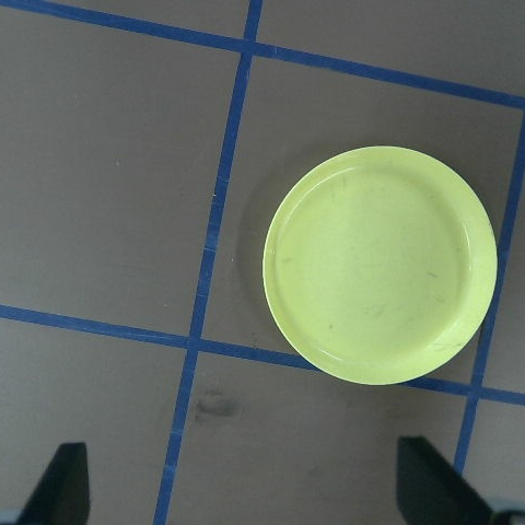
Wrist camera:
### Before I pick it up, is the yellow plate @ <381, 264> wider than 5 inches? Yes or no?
yes

